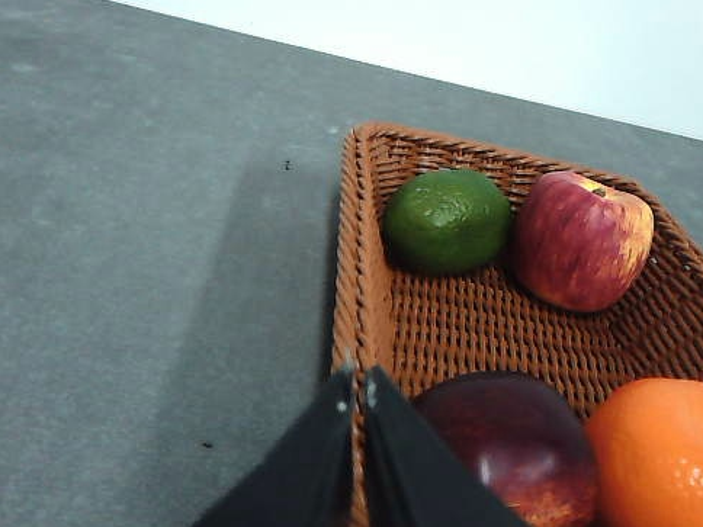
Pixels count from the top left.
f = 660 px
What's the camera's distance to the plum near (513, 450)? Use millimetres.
Depth: 198 mm.
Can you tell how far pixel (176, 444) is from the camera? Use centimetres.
25.6 cm or so.
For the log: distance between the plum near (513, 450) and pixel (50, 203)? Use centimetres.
Somewhere around 28.4 cm.
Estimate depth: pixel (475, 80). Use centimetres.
Maybe 71.7 cm.
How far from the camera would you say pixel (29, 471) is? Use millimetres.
Approximately 234 mm.
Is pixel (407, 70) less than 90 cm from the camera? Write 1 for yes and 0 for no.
1
